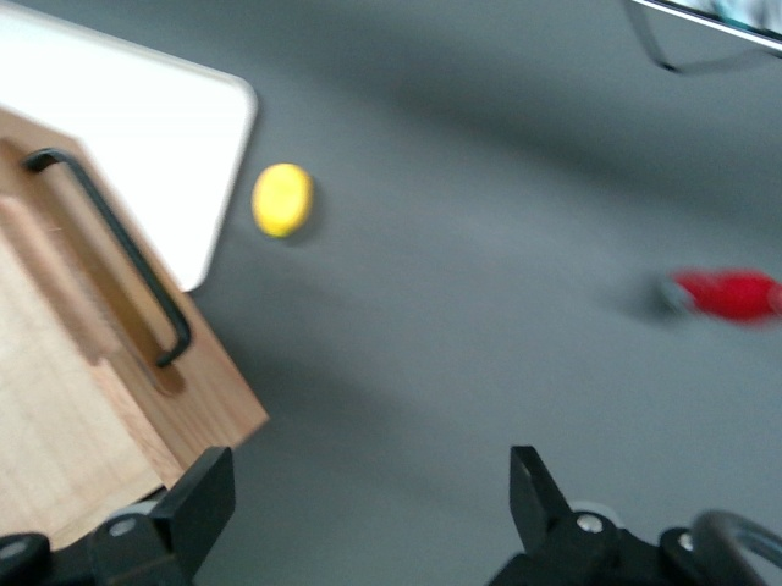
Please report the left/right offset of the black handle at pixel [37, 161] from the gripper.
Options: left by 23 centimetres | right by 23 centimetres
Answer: left by 23 centimetres
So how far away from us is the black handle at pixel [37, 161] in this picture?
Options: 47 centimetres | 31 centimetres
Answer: 31 centimetres
